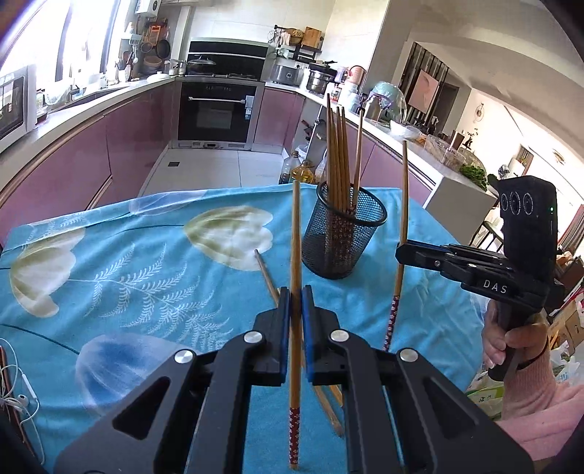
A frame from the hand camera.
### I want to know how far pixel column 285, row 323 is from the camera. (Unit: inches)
3.6 inches

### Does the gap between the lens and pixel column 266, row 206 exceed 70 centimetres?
no

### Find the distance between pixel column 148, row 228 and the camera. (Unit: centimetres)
26.4 centimetres

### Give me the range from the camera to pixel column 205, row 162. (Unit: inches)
77.1 inches

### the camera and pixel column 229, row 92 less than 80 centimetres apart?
no

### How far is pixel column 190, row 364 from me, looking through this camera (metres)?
0.063 metres

